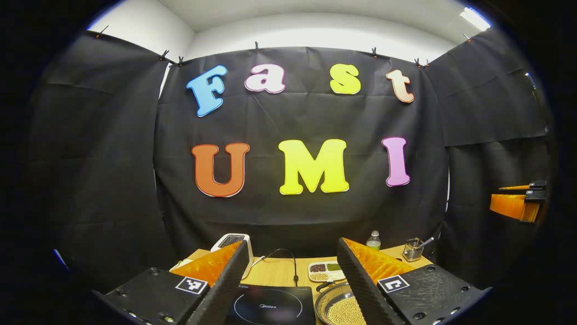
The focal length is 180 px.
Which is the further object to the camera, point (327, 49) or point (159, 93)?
point (327, 49)

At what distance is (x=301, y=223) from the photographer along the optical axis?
832 millimetres

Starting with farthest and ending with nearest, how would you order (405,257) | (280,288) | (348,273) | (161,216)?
(161,216) → (405,257) → (280,288) → (348,273)

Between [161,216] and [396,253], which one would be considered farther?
[161,216]

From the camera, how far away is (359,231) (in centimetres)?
82.2

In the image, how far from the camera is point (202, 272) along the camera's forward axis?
0.262 ft

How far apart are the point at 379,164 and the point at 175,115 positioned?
48.10 inches

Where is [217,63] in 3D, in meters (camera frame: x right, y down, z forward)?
(-0.487, -0.758, 0.943)

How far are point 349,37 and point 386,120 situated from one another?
0.891 metres

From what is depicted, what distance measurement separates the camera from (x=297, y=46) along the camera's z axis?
99.4 centimetres

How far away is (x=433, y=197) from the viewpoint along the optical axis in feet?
2.680

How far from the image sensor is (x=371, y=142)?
2.883 feet

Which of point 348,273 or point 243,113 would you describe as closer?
point 348,273

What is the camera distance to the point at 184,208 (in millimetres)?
821

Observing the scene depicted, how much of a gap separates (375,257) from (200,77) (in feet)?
4.163

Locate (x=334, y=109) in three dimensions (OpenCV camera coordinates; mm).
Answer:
(250, -331, 910)

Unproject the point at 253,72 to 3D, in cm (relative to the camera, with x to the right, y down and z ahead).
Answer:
(-22.1, -62.6, 93.4)

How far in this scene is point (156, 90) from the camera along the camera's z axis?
2.679 ft

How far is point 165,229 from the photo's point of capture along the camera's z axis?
0.777m

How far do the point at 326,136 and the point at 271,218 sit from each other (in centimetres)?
55.1

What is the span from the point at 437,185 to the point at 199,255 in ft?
4.784

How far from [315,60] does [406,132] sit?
762 mm

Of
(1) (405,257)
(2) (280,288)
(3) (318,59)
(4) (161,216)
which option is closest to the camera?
(2) (280,288)
